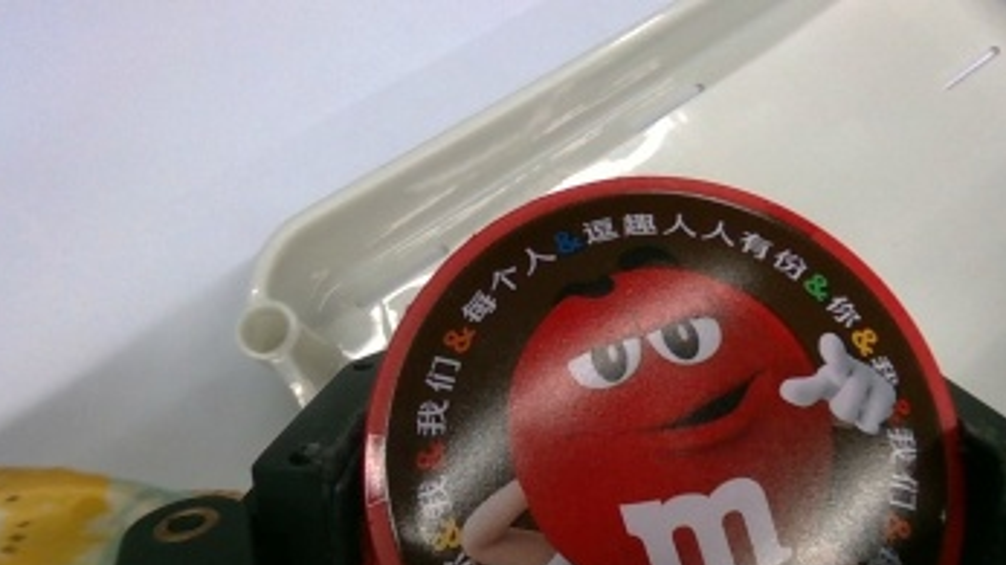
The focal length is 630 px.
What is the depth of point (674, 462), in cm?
7.1
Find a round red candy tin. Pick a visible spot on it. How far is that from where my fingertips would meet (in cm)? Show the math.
Where the fingertips would meet: pixel (627, 389), depth ≈ 11.4 cm
Round red candy tin: pixel (662, 456), depth ≈ 7.1 cm
Ahead = object depth - fingertip depth = 7.1 - 11.4 = -4.3 cm
Right of the fingertips ≈ 0.0 cm
Down from the fingertips ≈ 0.5 cm
Straight-line distance = √(ahead² + right² + down²) = √((-4.3)² + 0.0² + 0.5²) = 4.3 cm
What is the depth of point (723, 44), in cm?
24.6
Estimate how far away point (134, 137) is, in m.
0.220
